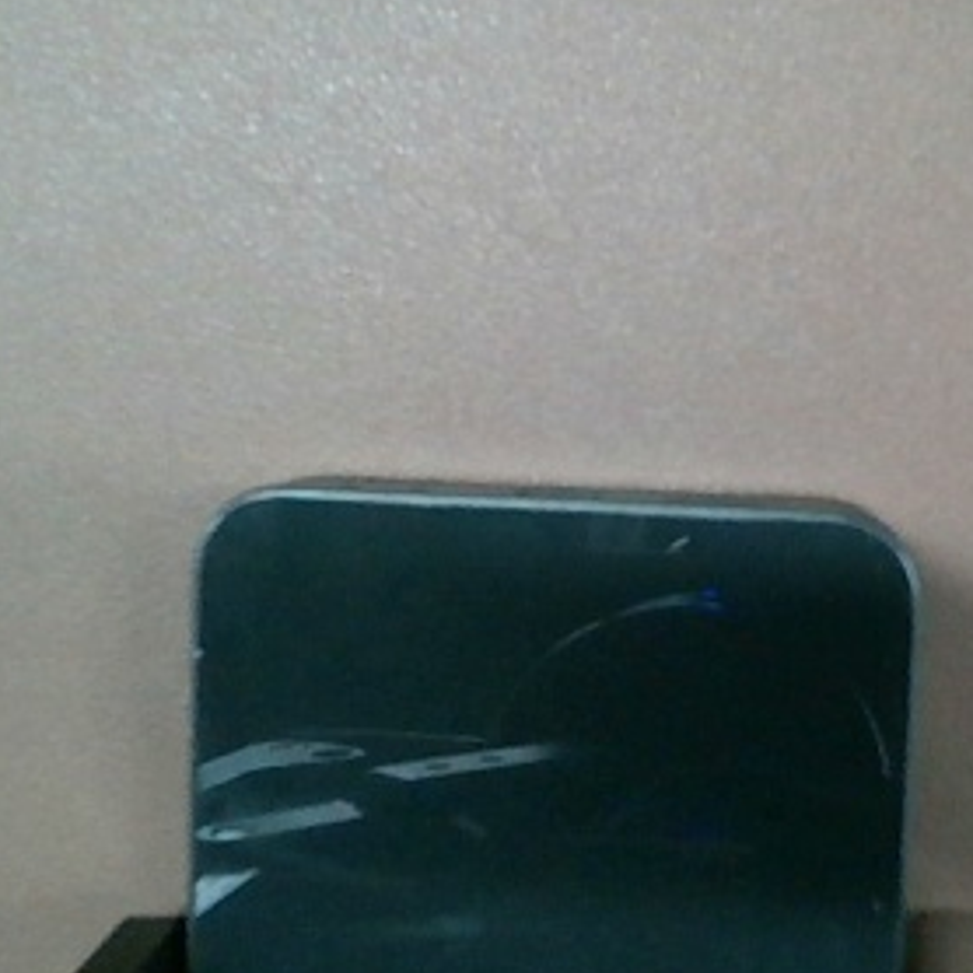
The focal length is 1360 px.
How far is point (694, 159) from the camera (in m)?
0.147
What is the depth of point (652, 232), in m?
0.147
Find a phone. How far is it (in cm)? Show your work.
Pixel: (554, 761)
Endpoints: (193, 874), (899, 907)
Size in pixels = √((899 - 193)² + (907 - 874)²) = 707 px
Actual size ≈ 7.1 cm
Depth = focal length × actual size / size in pixels = 1360 × 7.1 / 707 = 13.7 cm
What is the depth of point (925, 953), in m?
0.151
